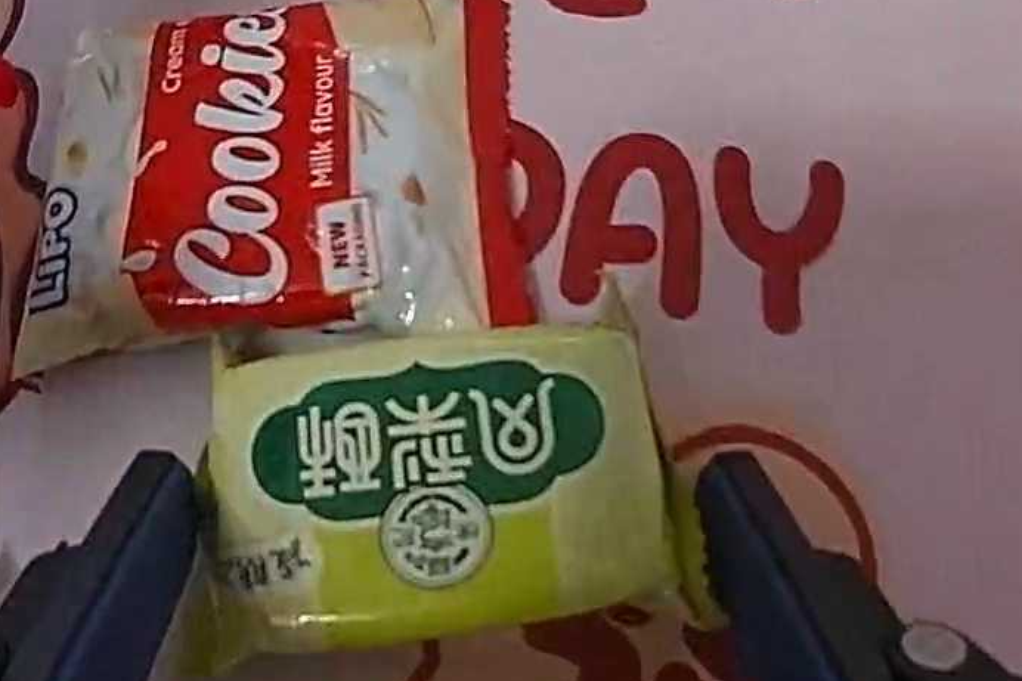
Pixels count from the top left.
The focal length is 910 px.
the green packet at (468, 480) width estimate: 1.5 inches
depth of the green packet at (468, 480): 4.3 inches
the green packet at (468, 480) long side: 2.3 inches
